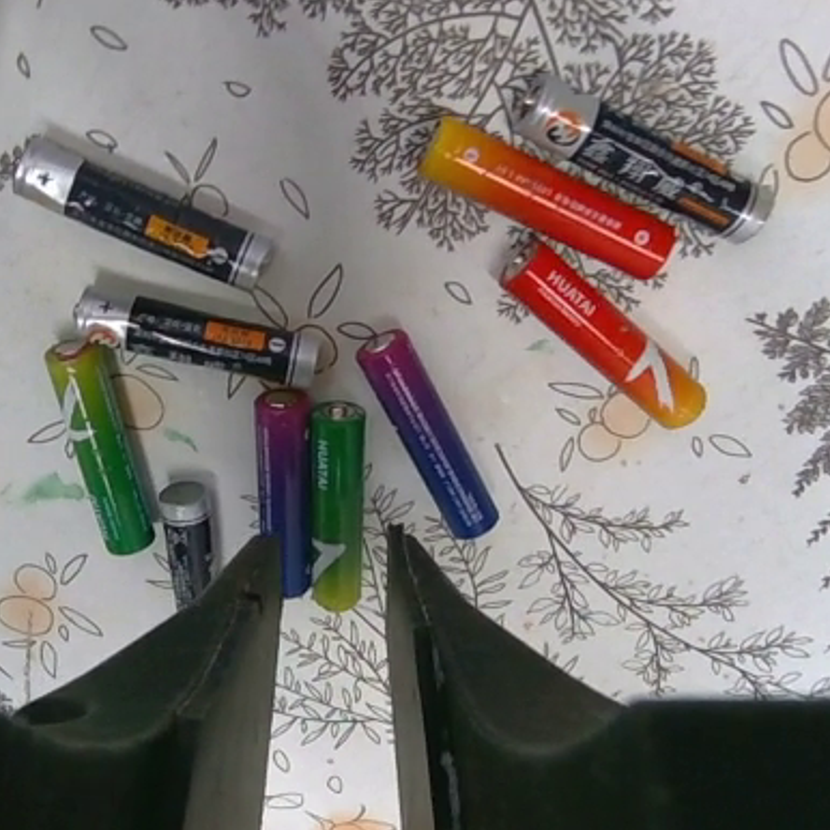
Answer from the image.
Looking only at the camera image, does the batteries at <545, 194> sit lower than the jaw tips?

no

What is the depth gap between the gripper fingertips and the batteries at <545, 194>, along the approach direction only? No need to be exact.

about 3 cm

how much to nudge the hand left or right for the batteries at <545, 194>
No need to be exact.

3 cm right

